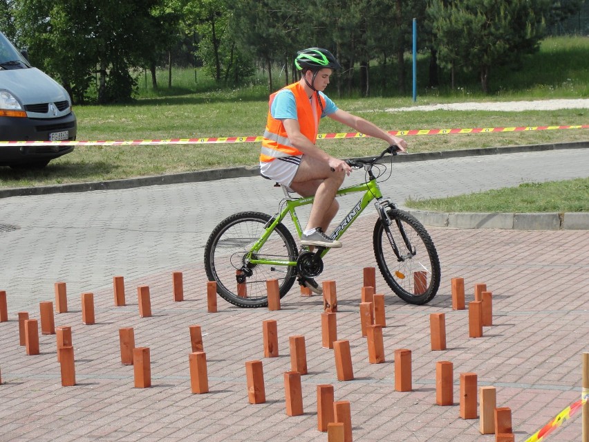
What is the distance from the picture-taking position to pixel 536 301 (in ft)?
47.4

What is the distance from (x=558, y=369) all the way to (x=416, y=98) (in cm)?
6500

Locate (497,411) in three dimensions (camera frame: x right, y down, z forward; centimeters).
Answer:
(77, 72, 782)

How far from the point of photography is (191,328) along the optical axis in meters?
11.7

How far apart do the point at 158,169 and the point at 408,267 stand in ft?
62.6

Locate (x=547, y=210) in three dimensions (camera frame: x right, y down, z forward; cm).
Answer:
(258, -11, 2090)

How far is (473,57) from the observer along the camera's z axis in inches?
2981

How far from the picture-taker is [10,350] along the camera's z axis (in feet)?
43.2

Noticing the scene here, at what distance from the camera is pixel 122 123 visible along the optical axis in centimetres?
5889

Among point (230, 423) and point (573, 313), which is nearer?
point (230, 423)

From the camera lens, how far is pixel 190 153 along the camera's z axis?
37.9m

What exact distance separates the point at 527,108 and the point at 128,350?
4778 cm

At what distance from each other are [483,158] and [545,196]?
13819 millimetres

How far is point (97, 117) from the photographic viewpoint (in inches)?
2599

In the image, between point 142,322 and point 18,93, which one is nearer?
point 142,322

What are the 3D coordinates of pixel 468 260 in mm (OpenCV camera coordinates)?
(1514, 343, 17902)

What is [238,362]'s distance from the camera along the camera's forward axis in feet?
39.2

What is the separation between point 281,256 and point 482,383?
4893 millimetres

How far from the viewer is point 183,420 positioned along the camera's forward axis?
9.77 metres

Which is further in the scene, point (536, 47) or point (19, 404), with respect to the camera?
point (536, 47)

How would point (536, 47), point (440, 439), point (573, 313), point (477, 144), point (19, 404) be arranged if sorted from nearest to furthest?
point (440, 439)
point (19, 404)
point (573, 313)
point (477, 144)
point (536, 47)

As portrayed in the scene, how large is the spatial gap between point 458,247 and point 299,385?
979cm

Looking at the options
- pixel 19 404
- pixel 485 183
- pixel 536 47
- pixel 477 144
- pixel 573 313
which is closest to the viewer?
pixel 19 404
